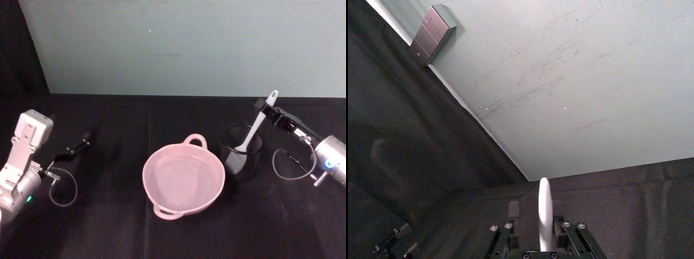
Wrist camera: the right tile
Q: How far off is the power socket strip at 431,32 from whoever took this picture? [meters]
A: That's 0.755m.
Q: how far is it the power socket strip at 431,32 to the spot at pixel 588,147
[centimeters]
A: They're about 70.7cm apart.
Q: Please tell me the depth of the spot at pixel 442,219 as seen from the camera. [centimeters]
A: 72.0cm from the camera.
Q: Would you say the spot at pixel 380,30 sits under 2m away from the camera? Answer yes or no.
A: yes
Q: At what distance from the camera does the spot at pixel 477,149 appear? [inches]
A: Depth: 39.2in.
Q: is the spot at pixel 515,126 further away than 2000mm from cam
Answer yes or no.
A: no
